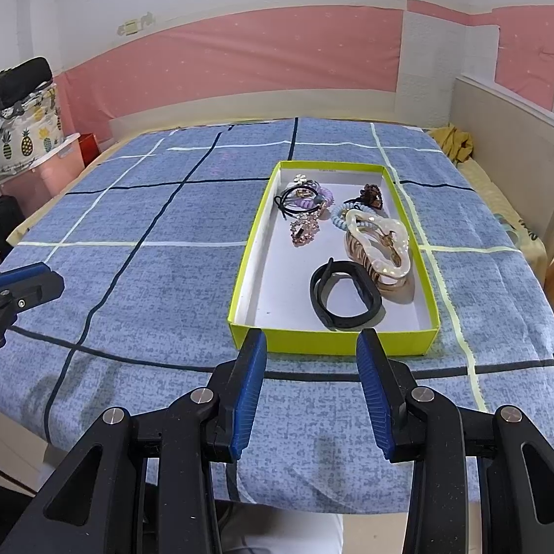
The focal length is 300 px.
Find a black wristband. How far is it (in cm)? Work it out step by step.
Position in the image: (370, 294)
Opposite edges: (315, 312), (368, 276)
Apparent size = sqrt((368 - 315)**2 + (312 - 276)**2) = 64 px
True size ~ 5.4 cm
Depth = focal length * true size / apparent size = 300 * 5.4 / 64 = 25.3 cm
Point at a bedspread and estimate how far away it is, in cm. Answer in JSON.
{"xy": [146, 243], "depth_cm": 31.8}
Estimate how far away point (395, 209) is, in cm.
33.7
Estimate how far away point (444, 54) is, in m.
1.144
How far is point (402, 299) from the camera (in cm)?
25.6
